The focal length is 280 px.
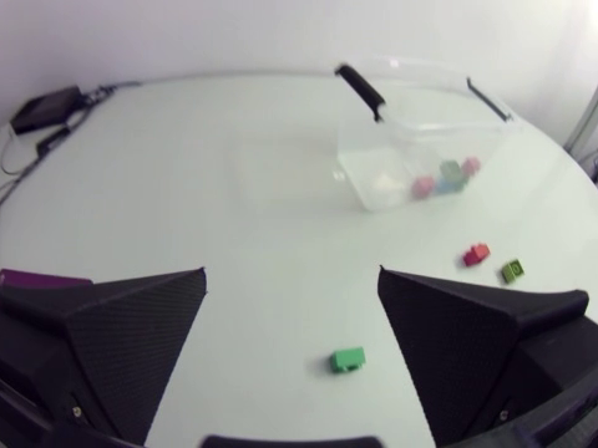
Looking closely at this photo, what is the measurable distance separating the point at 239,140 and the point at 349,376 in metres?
0.428

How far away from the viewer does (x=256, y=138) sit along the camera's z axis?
1.659 feet

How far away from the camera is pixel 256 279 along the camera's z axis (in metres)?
0.350

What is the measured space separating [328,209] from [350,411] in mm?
283

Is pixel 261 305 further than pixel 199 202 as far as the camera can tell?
No

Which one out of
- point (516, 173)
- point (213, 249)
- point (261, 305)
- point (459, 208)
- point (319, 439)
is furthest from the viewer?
point (516, 173)

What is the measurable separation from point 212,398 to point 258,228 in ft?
0.772

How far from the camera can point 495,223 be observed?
43.3cm

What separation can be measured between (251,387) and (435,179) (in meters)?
0.379

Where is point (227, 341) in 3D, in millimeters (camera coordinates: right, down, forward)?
(-82, 138, 301)

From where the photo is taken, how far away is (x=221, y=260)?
361mm

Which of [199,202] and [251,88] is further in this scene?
[251,88]

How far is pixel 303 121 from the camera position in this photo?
0.550 metres

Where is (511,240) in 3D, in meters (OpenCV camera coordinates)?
(0.391, 0.039, 0.414)

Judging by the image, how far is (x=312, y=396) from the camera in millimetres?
271

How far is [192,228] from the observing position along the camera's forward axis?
384 millimetres

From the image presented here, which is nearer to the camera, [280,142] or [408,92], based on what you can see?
[408,92]

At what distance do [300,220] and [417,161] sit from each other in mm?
184

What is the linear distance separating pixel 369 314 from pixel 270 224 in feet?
0.598

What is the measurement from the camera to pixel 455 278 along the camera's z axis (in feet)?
1.203

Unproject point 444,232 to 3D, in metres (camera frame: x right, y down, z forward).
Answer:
(0.234, 0.016, 0.414)

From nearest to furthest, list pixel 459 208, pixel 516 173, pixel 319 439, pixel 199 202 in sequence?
1. pixel 319 439
2. pixel 199 202
3. pixel 459 208
4. pixel 516 173

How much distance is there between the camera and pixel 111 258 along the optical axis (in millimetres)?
342
